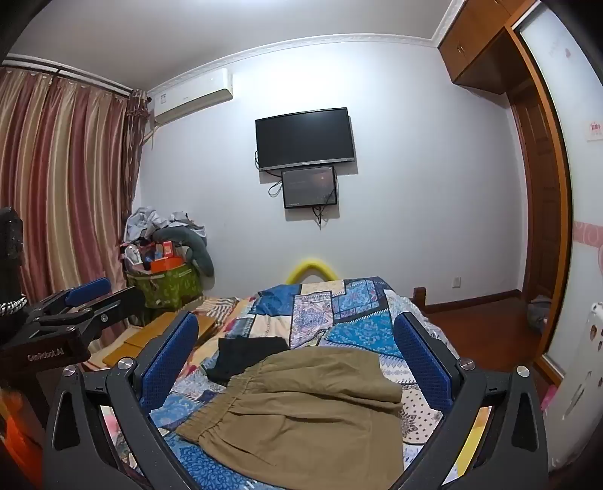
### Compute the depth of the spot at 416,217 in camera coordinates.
1.61 metres

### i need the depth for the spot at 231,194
1.86 metres

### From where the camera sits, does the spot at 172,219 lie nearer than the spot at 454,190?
no

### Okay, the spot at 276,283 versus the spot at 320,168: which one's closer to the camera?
the spot at 320,168

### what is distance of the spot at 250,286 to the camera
1.95 metres

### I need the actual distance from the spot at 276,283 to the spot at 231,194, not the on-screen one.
0.82 metres

